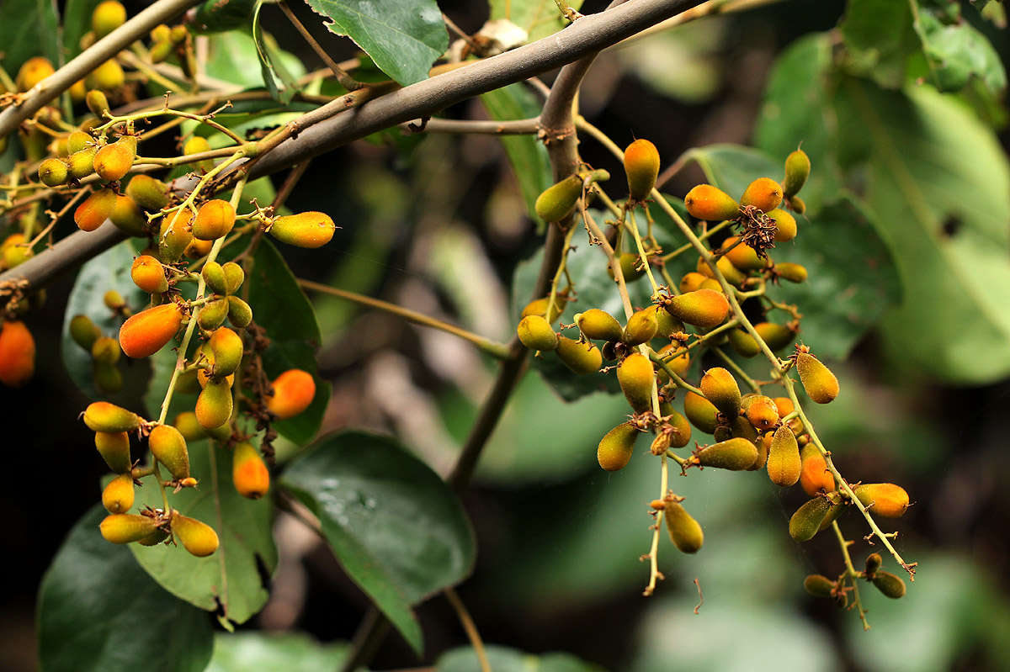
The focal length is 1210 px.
Edge to edge, how wide is the yellow-orange elongated fruit at pixel (304, 229)?
=> I'd estimate 8 millimetres.
Now find how far the yellow-orange elongated fruit at pixel (304, 229) is from the stem at pixel (413, 318).
=> 99 millimetres
Give me a length estimate for the yellow-orange elongated fruit at pixel (304, 229).
=> Maybe 16 millimetres.
Estimate the actual length of the stem at pixel (413, 318).
=> Around 71 millimetres, longest side.
How much jaw opening does the stem at pixel (413, 318) require?
=> It measures about 3 millimetres.
